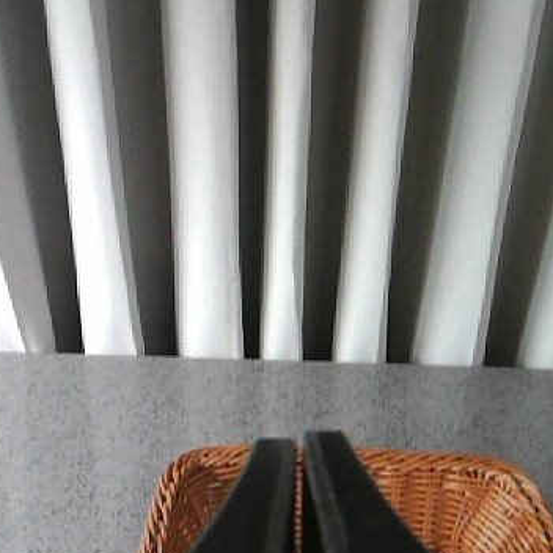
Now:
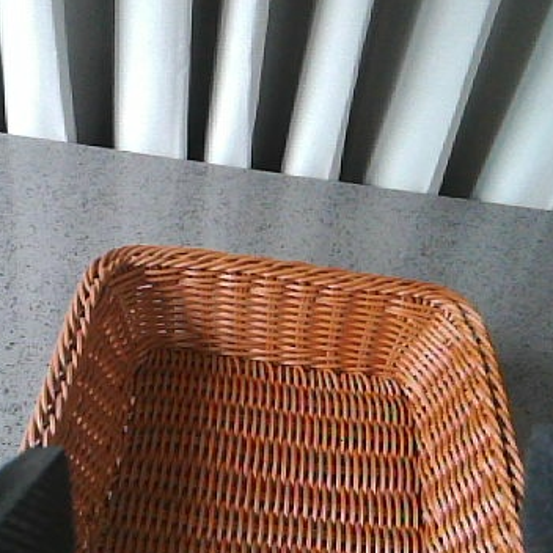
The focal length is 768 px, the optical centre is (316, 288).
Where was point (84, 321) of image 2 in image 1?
[162, 524]
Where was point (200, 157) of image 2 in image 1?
[256, 354]
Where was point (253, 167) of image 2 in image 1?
[305, 358]
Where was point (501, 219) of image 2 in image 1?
[547, 383]
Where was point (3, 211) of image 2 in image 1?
[84, 425]
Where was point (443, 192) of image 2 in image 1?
[487, 363]
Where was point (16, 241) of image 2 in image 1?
[96, 452]
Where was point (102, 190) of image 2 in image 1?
[171, 396]
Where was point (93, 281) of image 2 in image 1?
[168, 485]
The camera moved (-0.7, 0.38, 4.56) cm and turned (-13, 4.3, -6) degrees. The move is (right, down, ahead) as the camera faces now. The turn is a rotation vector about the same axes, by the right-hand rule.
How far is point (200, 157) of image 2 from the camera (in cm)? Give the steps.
Match in image 1: (256, 354)
Lens distortion: small
Corrected for the turn = (256, 354) rotated by (13, -4.3, 6) degrees = (199, 169)
Parallax in y = 169 - 157 = 12 px
Pixels from centre = 169 - 288 = -119 px
Depth = (focal length * move down - pixels from centre * move ahead) / parallax = (768 * 0.38 - (-119) * 4.56) / 12 = (291.84 - (-542.64)) / 12 = 834.48 / 12 = 69.5 cm
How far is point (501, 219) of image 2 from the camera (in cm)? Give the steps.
Match in image 1: (547, 383)
Lens distortion: small
Corrected for the turn = (547, 383) rotated by (13, -4.3, 6) degrees = (482, 228)
Parallax in x = 482 - 501 = -19 px
Pixels from centre = 482 - 316 = 166 px
Depth = (focal length * move right - pixels from centre * move ahead) / parallax = (768 * (-0.7) - 166 * 4.56) / (-19) = (-537.6 - 756.96) / (-19) = -1294.56 / (-19) = 68.1 cm
